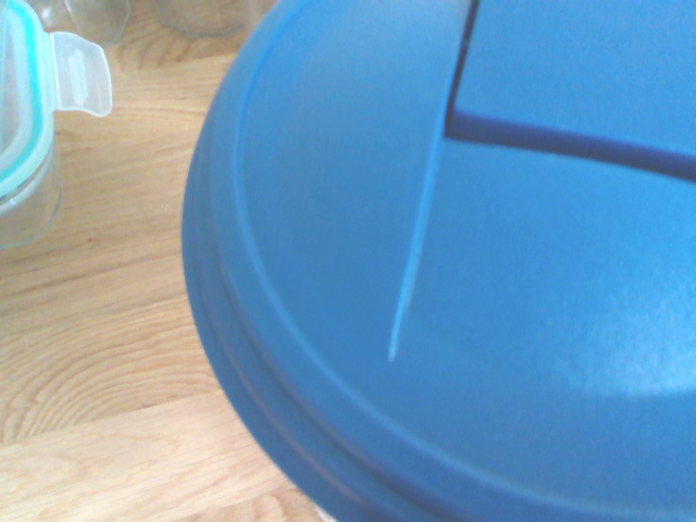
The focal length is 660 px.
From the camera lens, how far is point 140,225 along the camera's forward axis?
34.4cm

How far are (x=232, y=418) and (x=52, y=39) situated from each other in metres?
0.197

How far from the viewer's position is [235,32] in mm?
405

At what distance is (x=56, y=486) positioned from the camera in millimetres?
286

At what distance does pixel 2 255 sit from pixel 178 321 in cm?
9.8

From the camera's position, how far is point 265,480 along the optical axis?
0.290 m

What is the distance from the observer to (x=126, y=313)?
322mm

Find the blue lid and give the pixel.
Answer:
[457, 273]

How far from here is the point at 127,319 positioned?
32.1cm

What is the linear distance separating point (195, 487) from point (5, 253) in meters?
0.154

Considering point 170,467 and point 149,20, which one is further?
point 149,20

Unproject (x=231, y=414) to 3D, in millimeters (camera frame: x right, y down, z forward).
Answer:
(-54, 73, 302)

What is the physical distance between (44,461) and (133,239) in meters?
0.112

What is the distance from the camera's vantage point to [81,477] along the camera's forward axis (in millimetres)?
287

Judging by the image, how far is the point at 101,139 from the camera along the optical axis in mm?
367

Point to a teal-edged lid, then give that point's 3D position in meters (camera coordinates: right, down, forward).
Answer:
(27,152), at (-0.138, -0.044, 0.286)

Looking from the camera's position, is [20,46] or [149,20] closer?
[20,46]

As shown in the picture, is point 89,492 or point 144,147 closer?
point 89,492

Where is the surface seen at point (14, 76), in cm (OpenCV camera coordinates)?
(-15.3, -8.2, 30.4)
